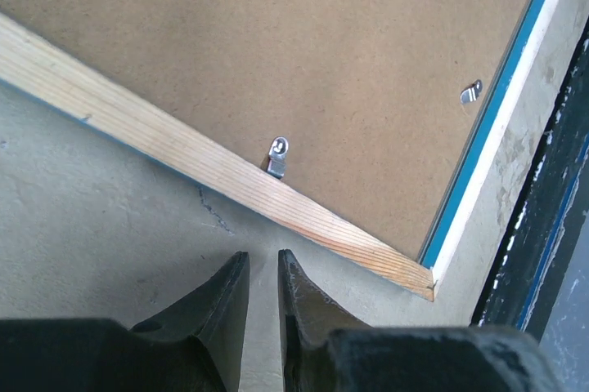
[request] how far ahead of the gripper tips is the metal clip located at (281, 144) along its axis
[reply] 0.031 m or so.
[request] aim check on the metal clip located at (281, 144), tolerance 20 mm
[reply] No
